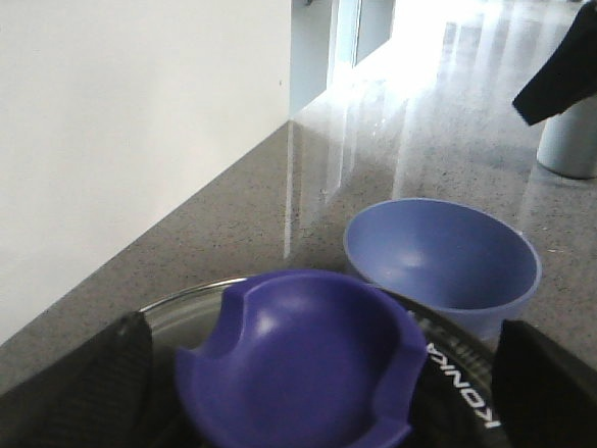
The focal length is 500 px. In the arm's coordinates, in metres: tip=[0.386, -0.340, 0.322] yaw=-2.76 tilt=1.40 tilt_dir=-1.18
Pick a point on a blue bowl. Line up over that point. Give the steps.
Blue bowl: pixel (300, 381)
Going straight down, the gripper lands at: (323, 396)
Offset right in the picture ≈ -0.005 m
Offset up in the picture ≈ 0.005 m
Picture right, in the arm's axes = (cos(yaw), sin(yaw)) = (cos(-2.76), sin(-2.76)) = (-0.928, -0.372)
Picture up, in the arm's axes = (-sin(yaw), cos(yaw)) = (0.372, -0.928)
Move = offset right × picture right + offset up × picture up = -0.005 × (-0.928, -0.372) + 0.005 × (0.372, -0.928) = (0.007, -0.003) m
New position = tip + move = (0.386, -0.340) + (0.007, -0.003) = (0.393, -0.343) m
Distance to move = √(0.007² + (-0.003)²) = 0.008 m
Lined up before moving (within 0.02 m)? 0.008 < 0.02, so yes
